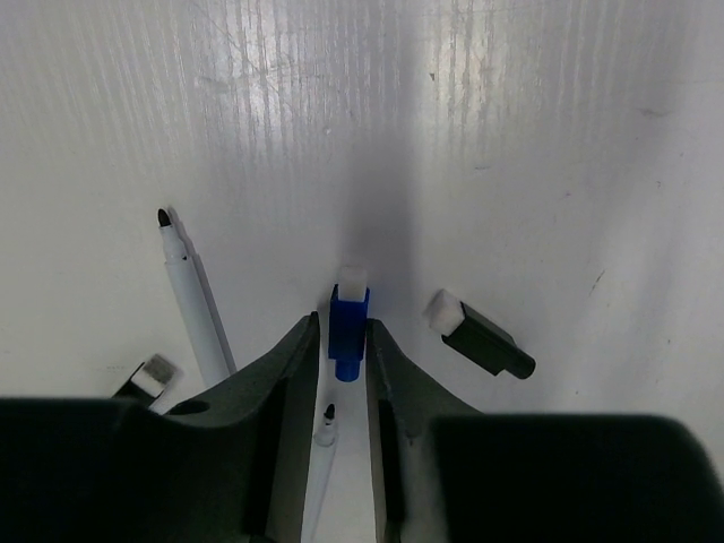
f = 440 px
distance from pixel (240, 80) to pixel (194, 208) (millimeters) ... 43
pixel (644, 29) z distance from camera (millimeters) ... 117
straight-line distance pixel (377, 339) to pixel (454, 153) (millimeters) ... 60
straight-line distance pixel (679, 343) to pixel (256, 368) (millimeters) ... 146
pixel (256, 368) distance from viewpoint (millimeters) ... 99
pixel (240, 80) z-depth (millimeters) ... 127
